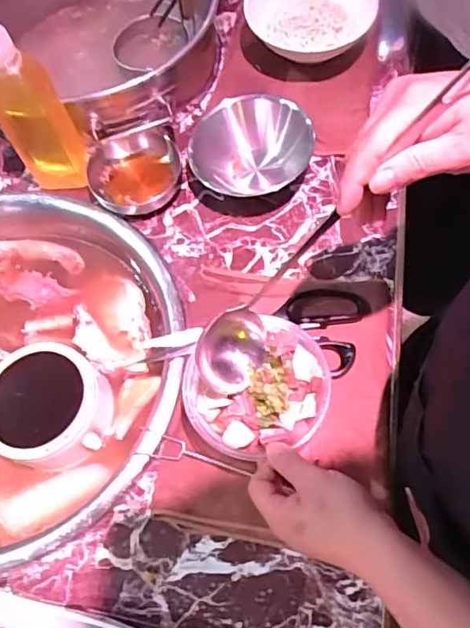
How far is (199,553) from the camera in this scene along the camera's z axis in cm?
52.1

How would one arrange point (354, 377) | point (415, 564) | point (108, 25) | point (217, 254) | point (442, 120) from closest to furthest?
point (442, 120) < point (415, 564) < point (354, 377) < point (217, 254) < point (108, 25)

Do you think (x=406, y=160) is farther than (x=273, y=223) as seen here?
No

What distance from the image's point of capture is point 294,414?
19.53 inches

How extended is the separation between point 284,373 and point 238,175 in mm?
304

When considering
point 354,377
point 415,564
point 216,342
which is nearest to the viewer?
point 415,564

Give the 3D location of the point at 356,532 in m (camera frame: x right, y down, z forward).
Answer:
(0.089, 0.160, 0.395)

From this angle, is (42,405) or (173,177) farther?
(173,177)

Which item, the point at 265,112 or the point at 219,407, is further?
the point at 265,112

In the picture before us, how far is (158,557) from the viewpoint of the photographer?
52.4 centimetres

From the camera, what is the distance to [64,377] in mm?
597

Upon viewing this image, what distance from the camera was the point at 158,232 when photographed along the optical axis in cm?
67.4

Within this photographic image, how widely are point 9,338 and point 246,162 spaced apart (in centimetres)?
36.8

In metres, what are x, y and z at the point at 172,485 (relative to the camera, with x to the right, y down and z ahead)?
(-0.062, 0.172, 0.547)

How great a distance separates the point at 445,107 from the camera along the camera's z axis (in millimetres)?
325

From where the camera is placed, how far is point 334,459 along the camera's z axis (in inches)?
21.17

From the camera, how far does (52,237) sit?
0.73 m

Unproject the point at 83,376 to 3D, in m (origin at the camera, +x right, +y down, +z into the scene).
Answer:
(-0.163, 0.067, 0.596)

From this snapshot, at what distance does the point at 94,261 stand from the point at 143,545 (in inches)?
13.95

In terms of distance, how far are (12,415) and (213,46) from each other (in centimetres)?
56.3

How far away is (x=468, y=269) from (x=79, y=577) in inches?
37.37

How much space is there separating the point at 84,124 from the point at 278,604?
59.2cm

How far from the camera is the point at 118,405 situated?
0.64m
